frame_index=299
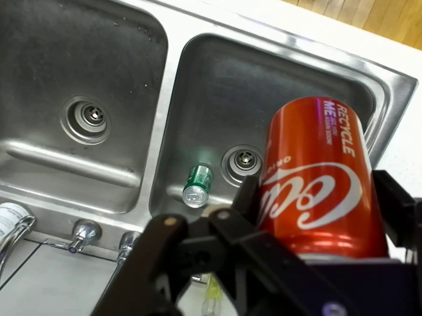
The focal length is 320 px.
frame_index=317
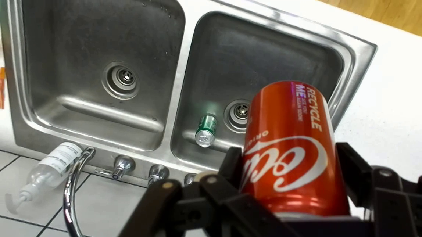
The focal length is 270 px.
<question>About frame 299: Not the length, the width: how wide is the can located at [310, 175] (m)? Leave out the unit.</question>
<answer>0.051</answer>
